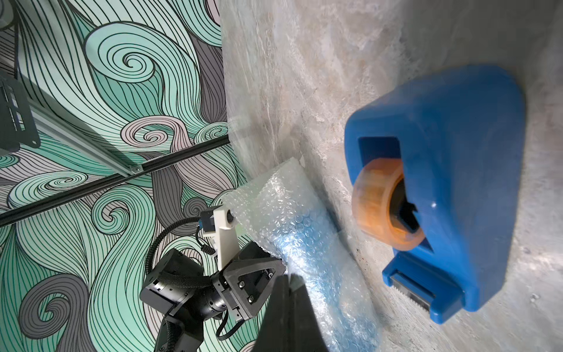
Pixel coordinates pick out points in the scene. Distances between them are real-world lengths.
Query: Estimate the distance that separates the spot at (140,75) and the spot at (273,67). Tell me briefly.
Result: ~382 mm
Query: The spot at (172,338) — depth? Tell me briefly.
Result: Somewhere near 286 mm.
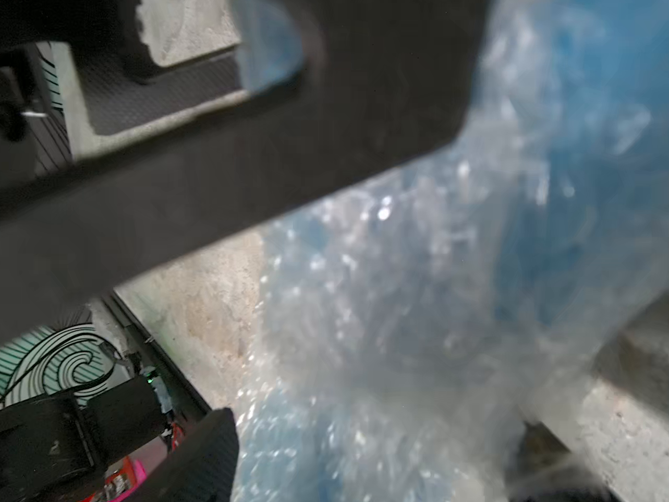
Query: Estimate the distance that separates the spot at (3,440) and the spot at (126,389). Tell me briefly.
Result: ~88 mm
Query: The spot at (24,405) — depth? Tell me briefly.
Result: Somewhere near 333 mm.
